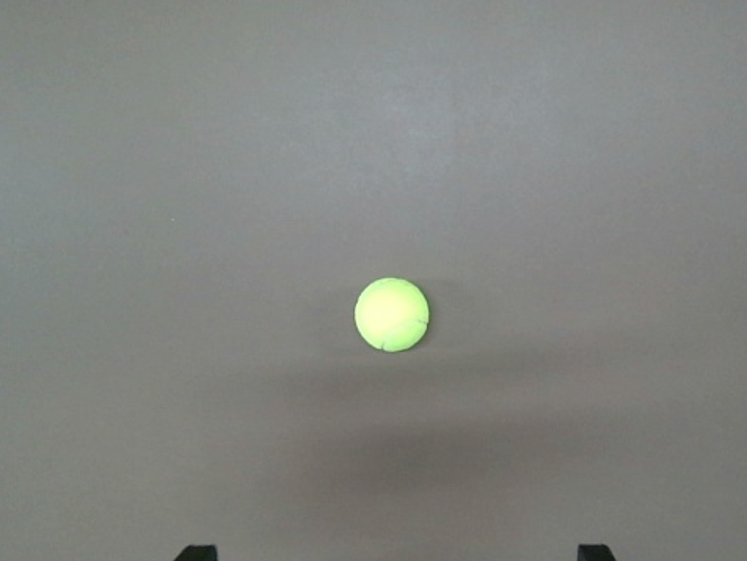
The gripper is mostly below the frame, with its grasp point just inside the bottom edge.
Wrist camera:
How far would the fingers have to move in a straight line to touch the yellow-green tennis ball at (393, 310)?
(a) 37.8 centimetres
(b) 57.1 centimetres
(a)

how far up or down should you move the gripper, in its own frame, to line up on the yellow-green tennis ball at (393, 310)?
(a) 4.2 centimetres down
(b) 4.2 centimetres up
(b)

